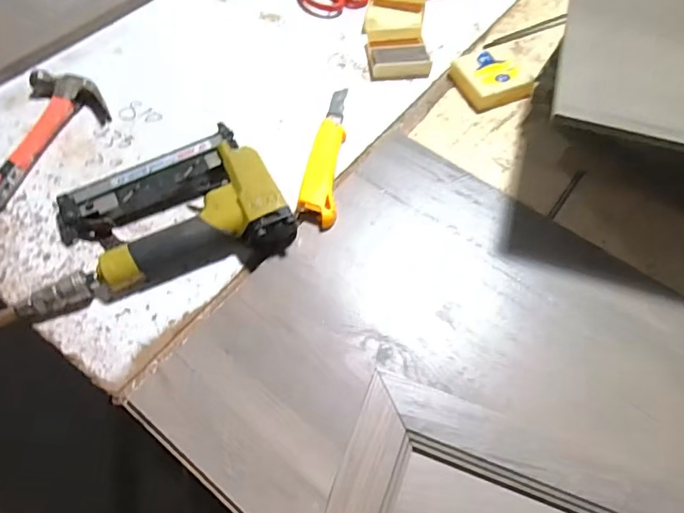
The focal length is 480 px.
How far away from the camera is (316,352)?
410mm

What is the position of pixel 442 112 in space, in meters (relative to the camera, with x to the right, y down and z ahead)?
(0.114, -0.164, 0.548)

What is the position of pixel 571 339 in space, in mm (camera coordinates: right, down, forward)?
(198, 71, 417)

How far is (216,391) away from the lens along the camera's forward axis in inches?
15.32

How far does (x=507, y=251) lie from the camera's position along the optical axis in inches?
17.96

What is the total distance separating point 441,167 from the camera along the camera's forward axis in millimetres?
501

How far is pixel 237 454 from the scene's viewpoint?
370 millimetres

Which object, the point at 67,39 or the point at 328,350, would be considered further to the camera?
the point at 67,39

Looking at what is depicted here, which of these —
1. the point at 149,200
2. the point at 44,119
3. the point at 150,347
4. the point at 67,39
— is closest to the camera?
the point at 150,347

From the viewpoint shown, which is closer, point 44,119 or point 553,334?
point 553,334

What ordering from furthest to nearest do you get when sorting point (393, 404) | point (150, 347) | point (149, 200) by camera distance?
point (149, 200), point (150, 347), point (393, 404)

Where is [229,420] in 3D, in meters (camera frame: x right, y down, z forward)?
(-0.089, 0.129, 0.381)

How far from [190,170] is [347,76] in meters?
0.224

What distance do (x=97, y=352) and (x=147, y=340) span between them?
0.137ft

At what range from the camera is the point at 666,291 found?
0.438m

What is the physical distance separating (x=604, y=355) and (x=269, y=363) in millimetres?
282

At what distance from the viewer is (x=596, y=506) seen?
33.6 cm

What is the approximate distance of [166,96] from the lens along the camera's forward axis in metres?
0.553

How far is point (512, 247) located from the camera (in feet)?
1.507

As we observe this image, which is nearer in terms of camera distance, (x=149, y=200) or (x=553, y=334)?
(x=553, y=334)

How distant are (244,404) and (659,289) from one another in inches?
14.98

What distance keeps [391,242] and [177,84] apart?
325 millimetres

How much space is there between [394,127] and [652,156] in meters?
0.266
